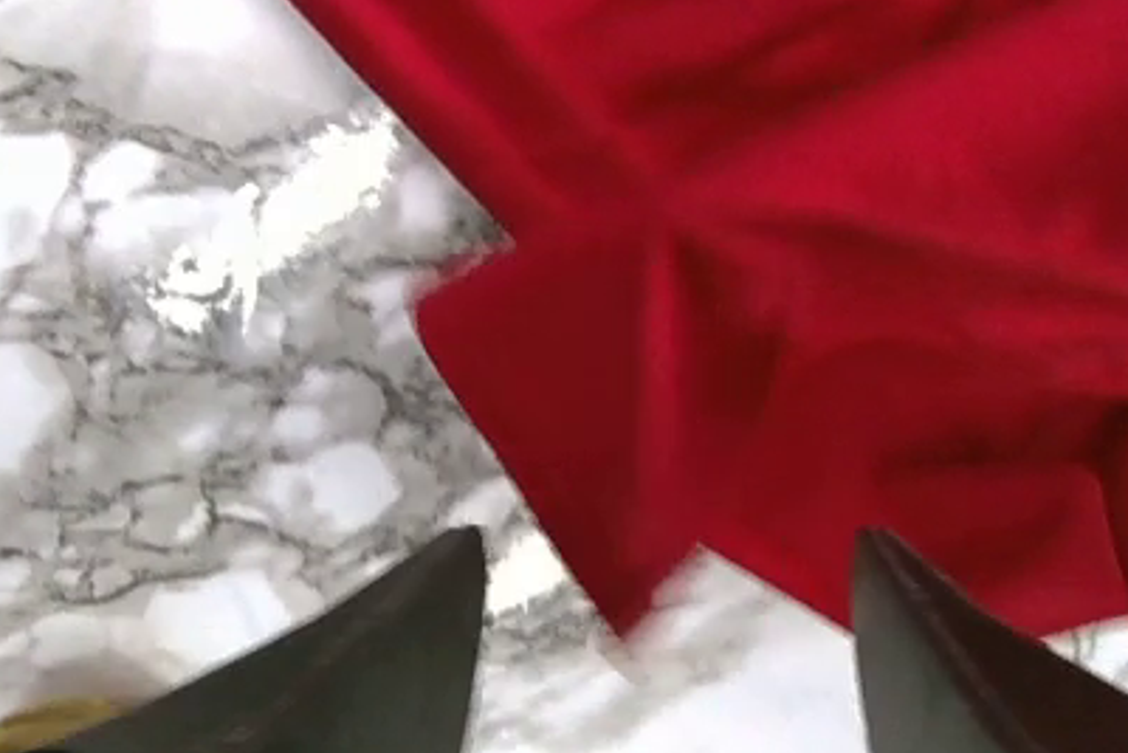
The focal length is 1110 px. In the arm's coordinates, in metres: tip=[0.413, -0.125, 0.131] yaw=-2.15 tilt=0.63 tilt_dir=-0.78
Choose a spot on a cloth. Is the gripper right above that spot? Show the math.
Cloth: pixel (951, 105)
Spot straight below the gripper: (617, 410)
Offset right in the image: about 0.071 m
Offset up in the image: about 0.060 m
Image right, in the arm's axes = (cos(yaw), sin(yaw)) = (cos(-2.15), sin(-2.15)) = (-0.547, -0.837)
Image up, in the arm's axes = (-sin(yaw), cos(yaw)) = (0.837, -0.547)
Move = offset right * image right + offset up * image up = 0.071 * (-0.547, -0.837) + 0.060 * (0.837, -0.547) = (0.011, -0.092) m
New position = tip + move = (0.413, -0.125) + (0.011, -0.092) = (0.424, -0.217) m
Distance to move = sqrt(0.011^2 + (-0.092)^2) = 0.093 m
Lined up (within 0.02 m)? 0.093 >= 0.02, so no
